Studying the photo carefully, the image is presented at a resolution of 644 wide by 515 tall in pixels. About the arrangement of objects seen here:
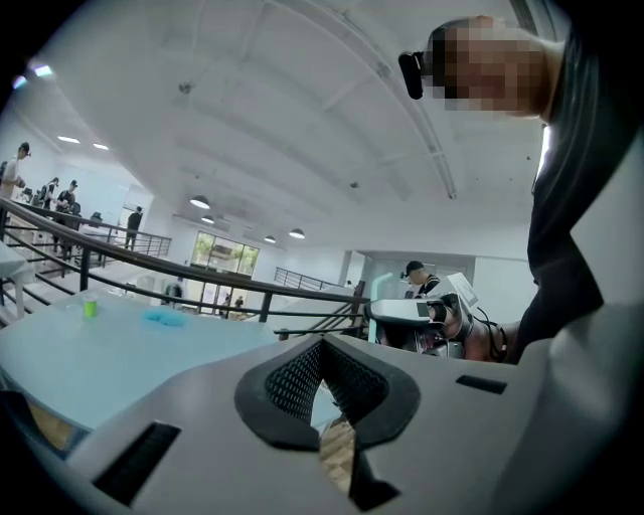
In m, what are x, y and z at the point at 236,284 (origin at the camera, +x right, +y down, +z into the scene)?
(-0.638, 0.191, 1.038)

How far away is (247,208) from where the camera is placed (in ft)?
20.907

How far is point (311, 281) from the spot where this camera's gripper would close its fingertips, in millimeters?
6197

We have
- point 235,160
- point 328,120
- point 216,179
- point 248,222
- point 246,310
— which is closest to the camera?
point 246,310

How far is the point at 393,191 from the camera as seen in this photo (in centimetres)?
363.2

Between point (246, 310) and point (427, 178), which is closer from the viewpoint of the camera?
point (246, 310)

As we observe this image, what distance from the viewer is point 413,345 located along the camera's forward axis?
0.609 ft

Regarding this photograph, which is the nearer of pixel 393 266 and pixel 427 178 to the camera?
pixel 427 178

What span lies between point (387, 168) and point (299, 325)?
3.891m

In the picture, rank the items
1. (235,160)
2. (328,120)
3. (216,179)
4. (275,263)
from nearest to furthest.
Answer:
(328,120) < (235,160) < (216,179) < (275,263)

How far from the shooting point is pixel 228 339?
690mm

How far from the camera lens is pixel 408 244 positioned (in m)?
3.393

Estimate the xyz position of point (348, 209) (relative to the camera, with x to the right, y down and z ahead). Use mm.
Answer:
(915, -1725, 5155)

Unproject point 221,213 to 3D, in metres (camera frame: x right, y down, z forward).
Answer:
(-4.681, -2.094, 6.164)

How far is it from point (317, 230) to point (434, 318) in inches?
247.31

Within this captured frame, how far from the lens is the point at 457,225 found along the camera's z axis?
8.407ft

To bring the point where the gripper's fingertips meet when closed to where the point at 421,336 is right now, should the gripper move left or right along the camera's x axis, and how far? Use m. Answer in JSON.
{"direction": "right", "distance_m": 0.135}

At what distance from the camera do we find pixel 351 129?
221.1 centimetres

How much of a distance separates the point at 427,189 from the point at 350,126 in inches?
91.86

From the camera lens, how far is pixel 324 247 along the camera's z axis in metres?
5.746

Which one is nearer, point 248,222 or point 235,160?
point 235,160

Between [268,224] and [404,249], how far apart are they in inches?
257.18

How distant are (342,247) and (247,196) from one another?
4198mm

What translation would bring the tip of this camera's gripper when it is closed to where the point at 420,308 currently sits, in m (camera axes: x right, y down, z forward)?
(0.120, 0.012, 0.065)

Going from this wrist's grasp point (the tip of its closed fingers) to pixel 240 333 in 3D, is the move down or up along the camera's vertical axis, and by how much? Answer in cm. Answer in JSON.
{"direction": "down", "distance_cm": 39.9}

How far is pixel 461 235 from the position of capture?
247.8cm

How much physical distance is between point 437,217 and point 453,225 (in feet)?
1.379
